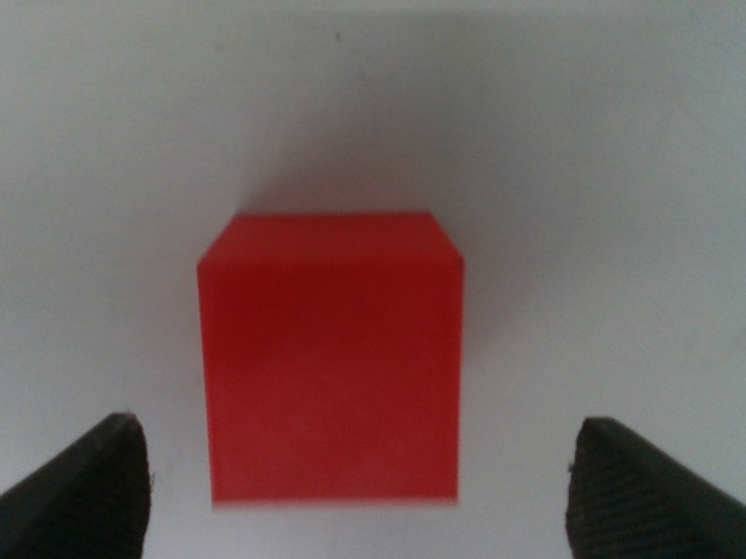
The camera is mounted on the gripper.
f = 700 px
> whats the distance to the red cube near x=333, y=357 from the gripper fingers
2.6 centimetres.
